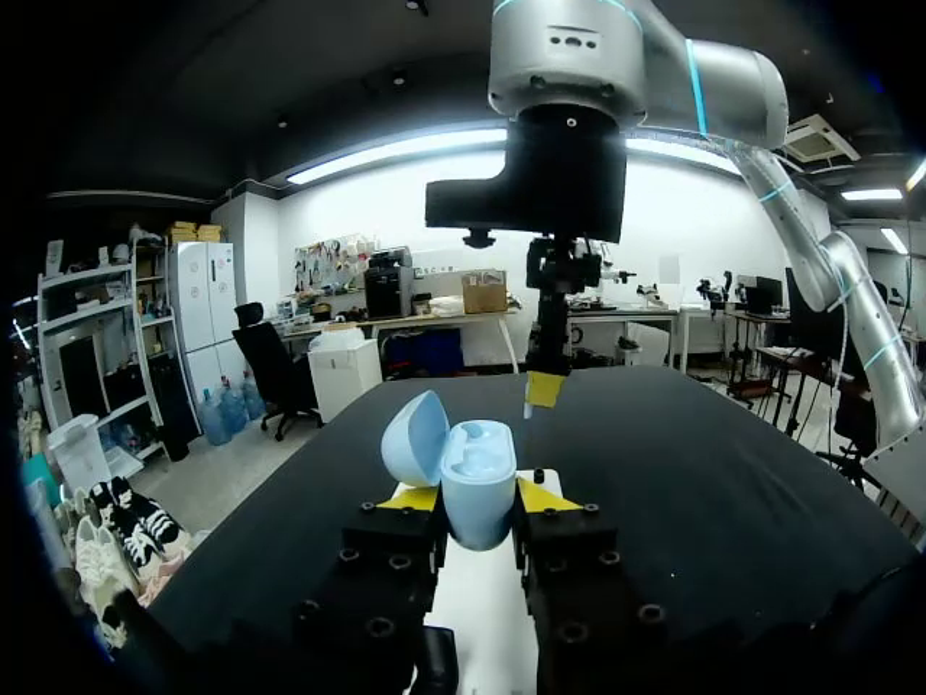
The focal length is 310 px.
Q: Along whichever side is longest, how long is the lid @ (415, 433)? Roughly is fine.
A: 3 centimetres
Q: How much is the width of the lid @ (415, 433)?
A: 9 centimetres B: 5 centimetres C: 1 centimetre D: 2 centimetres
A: D
